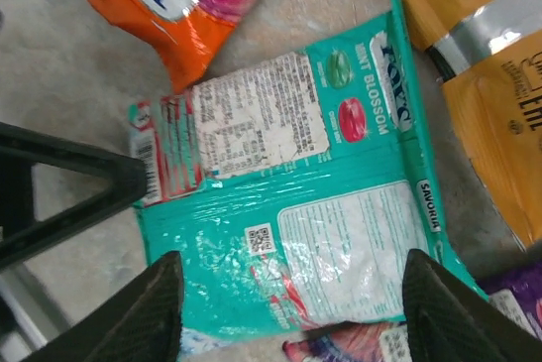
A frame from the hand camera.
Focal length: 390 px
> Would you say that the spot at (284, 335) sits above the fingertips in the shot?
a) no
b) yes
a
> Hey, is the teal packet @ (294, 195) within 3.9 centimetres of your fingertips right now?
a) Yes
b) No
b
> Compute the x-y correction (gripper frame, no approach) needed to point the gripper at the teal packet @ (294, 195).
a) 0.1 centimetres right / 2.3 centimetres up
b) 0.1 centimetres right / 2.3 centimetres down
b
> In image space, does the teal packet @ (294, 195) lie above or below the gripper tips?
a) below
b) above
b
